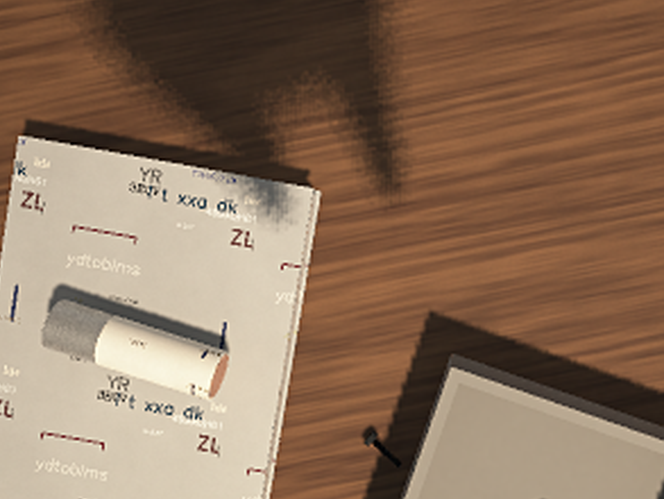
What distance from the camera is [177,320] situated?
364 mm

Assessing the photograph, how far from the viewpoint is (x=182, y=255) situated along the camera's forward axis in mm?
364

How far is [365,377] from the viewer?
14.66 inches

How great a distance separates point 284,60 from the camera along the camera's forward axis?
37.7 centimetres

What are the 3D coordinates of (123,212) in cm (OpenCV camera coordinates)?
(-8.5, -1.5, 36.8)

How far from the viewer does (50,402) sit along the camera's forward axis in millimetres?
373

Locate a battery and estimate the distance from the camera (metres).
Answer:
[134,350], 0.345 metres

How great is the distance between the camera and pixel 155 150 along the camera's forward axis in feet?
1.266

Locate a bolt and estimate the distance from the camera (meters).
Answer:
[381, 447], 0.367 meters

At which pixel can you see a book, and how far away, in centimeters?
[116, 436], 36.9 centimeters

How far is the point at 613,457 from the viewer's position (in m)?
0.353

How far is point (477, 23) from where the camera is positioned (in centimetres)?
36.5
